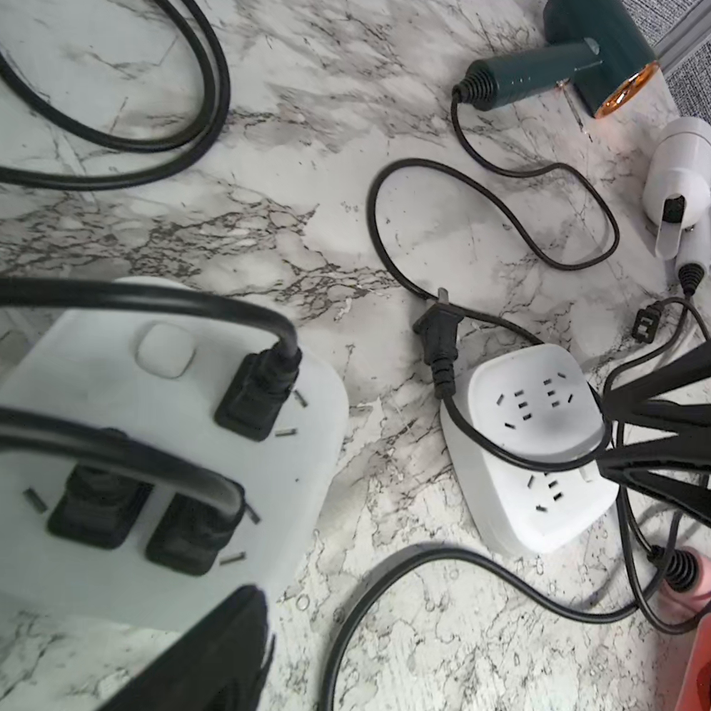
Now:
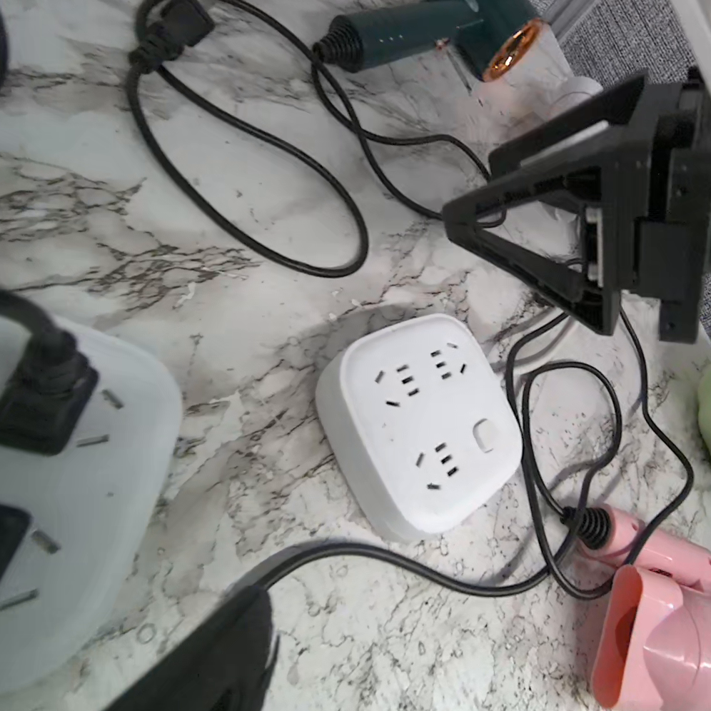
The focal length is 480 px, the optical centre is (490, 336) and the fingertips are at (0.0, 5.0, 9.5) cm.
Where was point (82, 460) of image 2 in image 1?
[278, 448]
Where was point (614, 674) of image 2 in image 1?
out of view
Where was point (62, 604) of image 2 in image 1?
[258, 568]
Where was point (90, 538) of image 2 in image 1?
[281, 515]
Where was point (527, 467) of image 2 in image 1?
[620, 501]
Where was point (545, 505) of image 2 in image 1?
[635, 540]
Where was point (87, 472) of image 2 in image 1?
[281, 459]
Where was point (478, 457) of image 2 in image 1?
[580, 486]
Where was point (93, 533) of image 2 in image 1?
[283, 511]
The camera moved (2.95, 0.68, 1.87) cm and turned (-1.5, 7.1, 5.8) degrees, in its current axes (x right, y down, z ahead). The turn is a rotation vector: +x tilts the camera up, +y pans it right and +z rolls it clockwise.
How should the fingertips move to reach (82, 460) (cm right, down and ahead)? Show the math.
In image 1: (278, 448)
Lens distortion: small
With the camera's turn undone = (278, 448) rotated by (1.5, -7.1, -5.8) degrees = (217, 467)
Parallax in x = 217 − 82 = 135 px
Pixels from centre = 217 − 490 = -273 px
Depth = (focal length × move right − pixels from centre × move ahead) / parallax = (480 × 2.95 − (-273) × 1.87) / 135 = (1416 − (-510.51)) / 135 = 1926.51 / 135 = 14.3 cm
Right of the camera ≈ -12.2 cm
Down from the camera ≈ 3.5 cm
Offset = (right, down, depth) − fingertips = (-12.2, 3.5, 14.3) − (0.0, 5.0, 9.5) = (-12.2, -1.5, 4.8) cm
Between the fingers? no
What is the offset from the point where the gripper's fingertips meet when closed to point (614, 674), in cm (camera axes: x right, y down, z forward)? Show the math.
In image 1: out of view, so can't triangulate
Depth by eye ≈ 25.9 cm
Right of the camera ≈ 6.7 cm
Down from the camera ≈ 17.1 cm
Offset = (right, down, depth) − fingertips = (6.7, 17.1, 25.9) − (0.0, 5.0, 9.5) = (6.7, 12.1, 16.4) cm
Between the fingers? no
